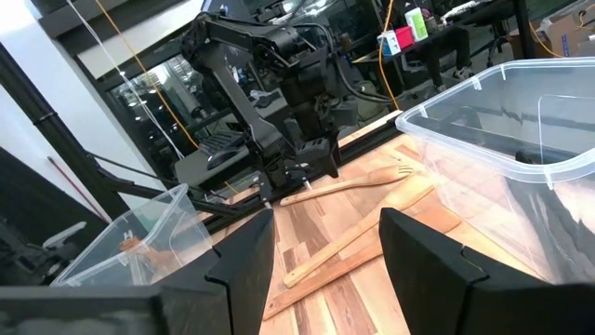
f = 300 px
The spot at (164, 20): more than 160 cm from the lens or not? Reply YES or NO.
YES

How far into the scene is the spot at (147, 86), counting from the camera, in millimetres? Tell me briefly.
The spot at (147, 86) has a depth from the camera of 3586 mm.

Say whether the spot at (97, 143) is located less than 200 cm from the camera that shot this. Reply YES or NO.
NO

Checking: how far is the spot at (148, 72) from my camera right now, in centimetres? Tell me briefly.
Relative to the camera, the spot at (148, 72) sits at a depth of 357.4 cm.

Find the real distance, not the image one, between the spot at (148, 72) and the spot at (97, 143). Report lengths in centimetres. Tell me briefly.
The spot at (148, 72) and the spot at (97, 143) sit about 101.8 cm from each other.

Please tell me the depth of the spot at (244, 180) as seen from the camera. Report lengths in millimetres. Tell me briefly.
The spot at (244, 180) is at a depth of 1013 mm.

